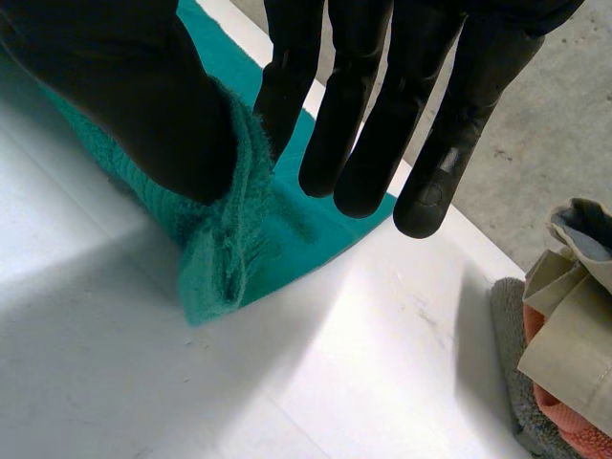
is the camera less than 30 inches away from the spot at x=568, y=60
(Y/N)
Y.
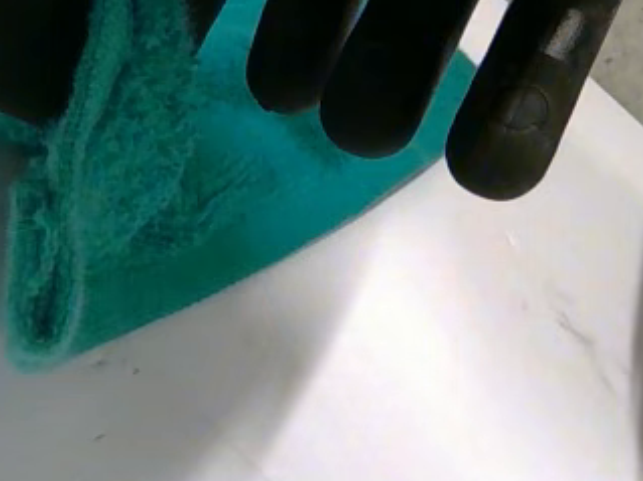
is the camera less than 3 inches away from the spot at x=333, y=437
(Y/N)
N.
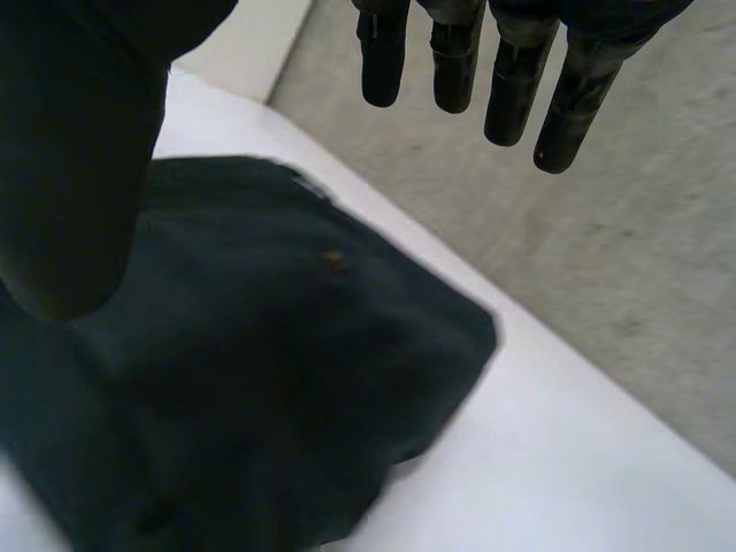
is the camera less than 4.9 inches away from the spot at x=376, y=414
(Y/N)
N.
